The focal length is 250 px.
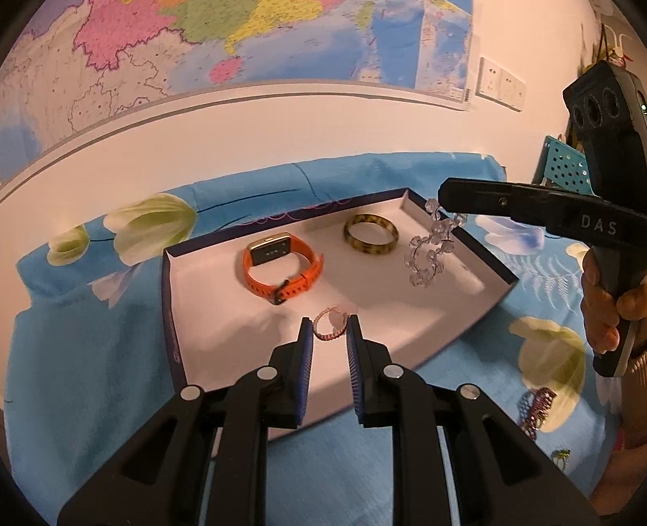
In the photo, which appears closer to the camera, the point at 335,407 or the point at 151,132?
the point at 335,407

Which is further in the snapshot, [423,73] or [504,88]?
[504,88]

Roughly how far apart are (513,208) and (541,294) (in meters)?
0.216

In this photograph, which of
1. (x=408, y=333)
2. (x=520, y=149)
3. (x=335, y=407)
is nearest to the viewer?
(x=335, y=407)

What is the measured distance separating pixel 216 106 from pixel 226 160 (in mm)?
71

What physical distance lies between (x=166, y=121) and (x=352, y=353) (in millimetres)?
289

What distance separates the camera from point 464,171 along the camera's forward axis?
1.445 feet

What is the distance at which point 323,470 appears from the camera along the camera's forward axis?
11.7cm

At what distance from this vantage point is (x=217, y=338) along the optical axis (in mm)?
177

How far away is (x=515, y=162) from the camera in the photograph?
0.570 metres

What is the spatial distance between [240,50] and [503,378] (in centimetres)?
40.8

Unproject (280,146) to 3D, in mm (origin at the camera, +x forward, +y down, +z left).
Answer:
(294, -147, 55)

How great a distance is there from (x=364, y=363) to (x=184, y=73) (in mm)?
301

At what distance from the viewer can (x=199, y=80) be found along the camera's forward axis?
0.640 ft

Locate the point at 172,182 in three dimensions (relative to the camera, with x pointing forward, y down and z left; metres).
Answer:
(0.256, -0.096, 0.183)

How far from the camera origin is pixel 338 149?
333mm

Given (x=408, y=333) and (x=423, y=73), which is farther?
(x=423, y=73)

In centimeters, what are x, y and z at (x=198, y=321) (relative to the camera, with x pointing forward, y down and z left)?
(18.5, 4.8, 10.2)

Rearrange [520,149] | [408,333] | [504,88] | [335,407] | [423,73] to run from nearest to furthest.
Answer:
[335,407], [408,333], [423,73], [504,88], [520,149]

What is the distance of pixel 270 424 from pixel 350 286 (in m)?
0.168

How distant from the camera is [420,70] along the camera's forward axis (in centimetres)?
28.6

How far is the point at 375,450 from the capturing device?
127 mm

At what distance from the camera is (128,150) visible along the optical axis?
203 mm
